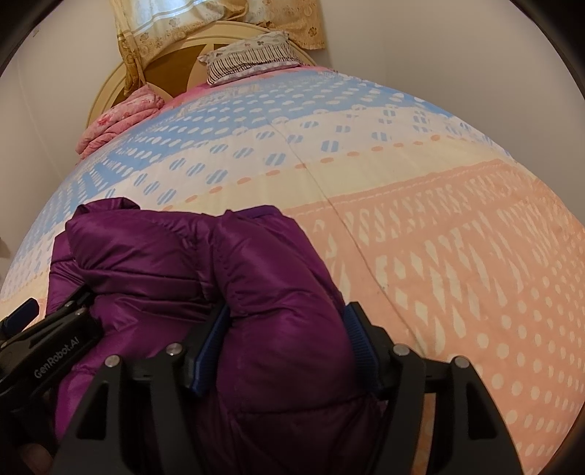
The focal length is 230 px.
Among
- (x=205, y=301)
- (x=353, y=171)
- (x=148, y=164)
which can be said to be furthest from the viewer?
(x=148, y=164)

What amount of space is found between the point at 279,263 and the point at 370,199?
4.89 inches

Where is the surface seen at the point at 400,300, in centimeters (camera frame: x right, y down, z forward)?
(6.7, 3.0, 11.8)

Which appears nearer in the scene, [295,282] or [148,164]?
[295,282]

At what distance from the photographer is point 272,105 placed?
421mm

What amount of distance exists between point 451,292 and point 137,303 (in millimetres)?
179

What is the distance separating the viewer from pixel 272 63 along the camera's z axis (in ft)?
3.163

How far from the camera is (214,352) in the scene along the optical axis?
7.9 cm

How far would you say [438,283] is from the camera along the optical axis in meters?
0.117

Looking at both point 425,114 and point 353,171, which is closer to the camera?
point 353,171

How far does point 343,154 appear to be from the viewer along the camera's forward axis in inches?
9.26

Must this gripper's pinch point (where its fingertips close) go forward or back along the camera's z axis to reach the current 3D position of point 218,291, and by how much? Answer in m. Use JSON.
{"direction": "back", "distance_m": 0.021}

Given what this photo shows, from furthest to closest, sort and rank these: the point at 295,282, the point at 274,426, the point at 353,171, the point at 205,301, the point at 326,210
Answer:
the point at 353,171, the point at 326,210, the point at 205,301, the point at 295,282, the point at 274,426

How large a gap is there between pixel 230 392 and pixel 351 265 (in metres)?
0.105

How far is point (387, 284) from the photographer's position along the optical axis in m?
0.127

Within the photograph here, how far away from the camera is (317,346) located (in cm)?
7.8

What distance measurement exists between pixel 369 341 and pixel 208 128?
464mm

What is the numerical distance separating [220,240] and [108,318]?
77 millimetres

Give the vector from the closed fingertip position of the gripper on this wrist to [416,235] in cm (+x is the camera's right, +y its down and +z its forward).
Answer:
(9.5, -4.6, 1.7)

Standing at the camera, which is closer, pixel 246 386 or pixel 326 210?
pixel 246 386

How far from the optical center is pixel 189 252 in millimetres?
109

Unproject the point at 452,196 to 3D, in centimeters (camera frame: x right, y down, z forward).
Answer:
(15.3, -4.9, 16.3)

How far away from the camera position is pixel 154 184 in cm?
28.0

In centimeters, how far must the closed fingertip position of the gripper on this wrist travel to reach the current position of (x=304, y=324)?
4.9

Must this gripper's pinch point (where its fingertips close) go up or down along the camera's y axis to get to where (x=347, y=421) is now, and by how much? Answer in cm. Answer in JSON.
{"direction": "down", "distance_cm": 2.9}

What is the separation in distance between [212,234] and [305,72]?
992 mm

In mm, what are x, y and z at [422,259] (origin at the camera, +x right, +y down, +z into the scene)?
(92, 7, 132)
